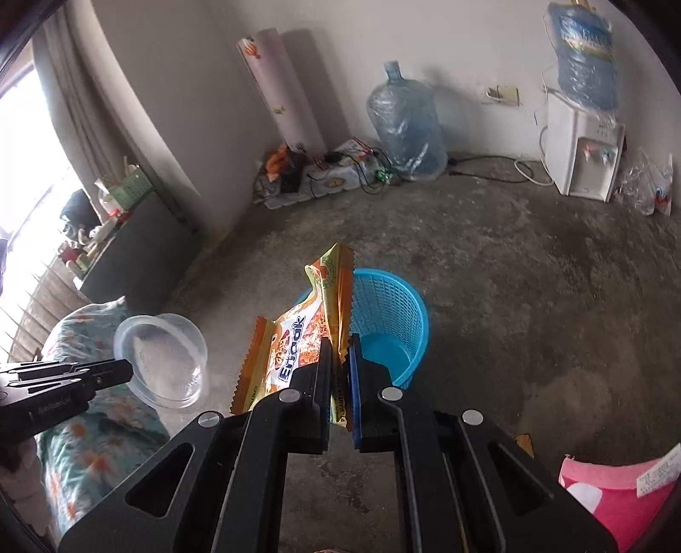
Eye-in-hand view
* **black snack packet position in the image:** black snack packet not found
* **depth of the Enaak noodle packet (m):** 0.13
